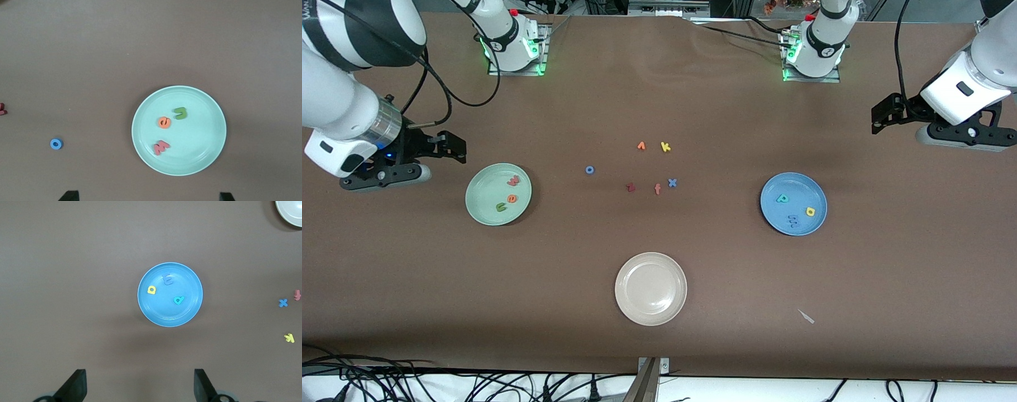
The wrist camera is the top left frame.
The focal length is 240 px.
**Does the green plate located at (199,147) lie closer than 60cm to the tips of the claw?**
Yep.

